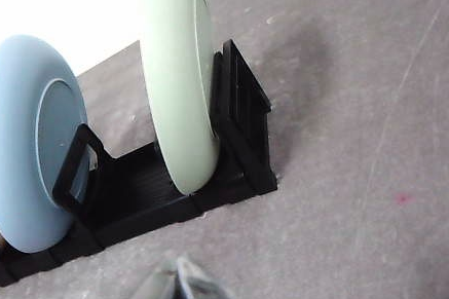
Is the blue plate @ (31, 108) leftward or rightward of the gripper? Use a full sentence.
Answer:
In the photo, the blue plate @ (31, 108) is found to the left of the gripper.
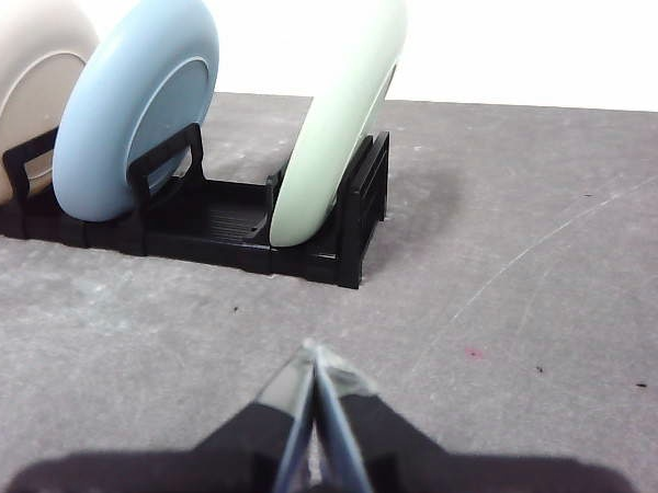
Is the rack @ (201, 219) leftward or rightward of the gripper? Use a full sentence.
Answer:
In the photo, the rack @ (201, 219) is found to the left of the gripper.
